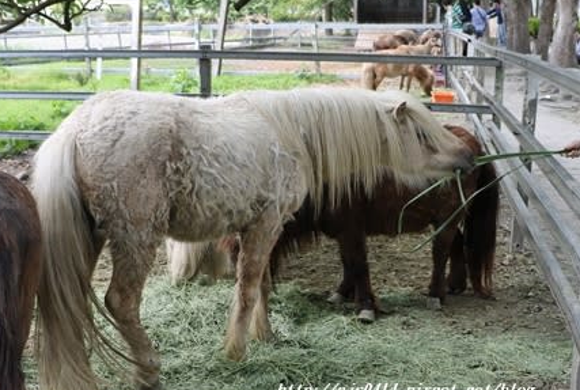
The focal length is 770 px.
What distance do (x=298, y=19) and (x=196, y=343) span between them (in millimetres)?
38115

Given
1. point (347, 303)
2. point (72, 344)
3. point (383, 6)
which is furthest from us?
point (383, 6)

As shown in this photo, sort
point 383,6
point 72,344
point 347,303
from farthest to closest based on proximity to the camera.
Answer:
1. point 383,6
2. point 347,303
3. point 72,344

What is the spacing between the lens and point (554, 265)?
3.19 meters

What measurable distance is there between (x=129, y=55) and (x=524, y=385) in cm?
496

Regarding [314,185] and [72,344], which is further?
[314,185]

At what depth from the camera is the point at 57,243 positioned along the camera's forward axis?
10.6ft

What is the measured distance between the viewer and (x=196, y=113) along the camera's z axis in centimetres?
367

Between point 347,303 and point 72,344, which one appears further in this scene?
point 347,303

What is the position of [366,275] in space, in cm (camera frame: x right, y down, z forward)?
(44, 46, 448)

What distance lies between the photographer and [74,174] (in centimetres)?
334

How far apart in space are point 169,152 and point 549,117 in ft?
34.1

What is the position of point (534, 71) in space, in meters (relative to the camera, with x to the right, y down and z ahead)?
(1.37, -0.69, 4.25)

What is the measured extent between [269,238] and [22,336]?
4.65ft

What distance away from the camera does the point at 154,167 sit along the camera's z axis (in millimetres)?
3416

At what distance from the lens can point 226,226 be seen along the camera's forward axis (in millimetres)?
3752

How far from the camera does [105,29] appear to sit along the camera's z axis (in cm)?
2441

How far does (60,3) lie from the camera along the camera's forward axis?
256 inches

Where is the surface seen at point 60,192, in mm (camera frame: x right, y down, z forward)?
(-957, -13, 3268)

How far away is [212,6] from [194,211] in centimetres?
3773

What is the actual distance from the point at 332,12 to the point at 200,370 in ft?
128

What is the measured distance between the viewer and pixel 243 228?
3.89 meters
